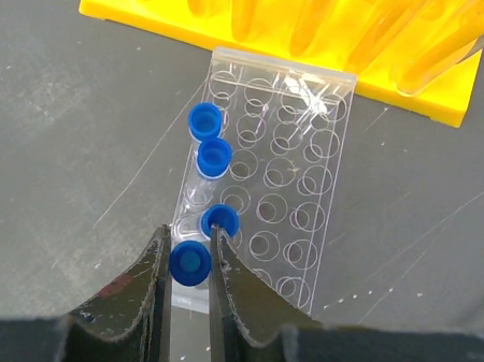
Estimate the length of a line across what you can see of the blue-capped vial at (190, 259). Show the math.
Real size ≈ 1.4 cm
Edge pixels: (190, 241), (190, 286)
Size in pixels = 286 − 241 = 45 px
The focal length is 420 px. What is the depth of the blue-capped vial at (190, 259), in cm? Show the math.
Depth = focal length × real size / size in pixels = 420 × 1.4 / 45 = 13.1 cm
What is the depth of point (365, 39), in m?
0.208
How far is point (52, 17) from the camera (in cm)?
25.9
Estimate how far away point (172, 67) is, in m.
0.253
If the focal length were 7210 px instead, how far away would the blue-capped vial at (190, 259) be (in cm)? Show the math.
Depth = focal length × real size / size in pixels = 7210 × 1.4 / 45 = 224.3 cm
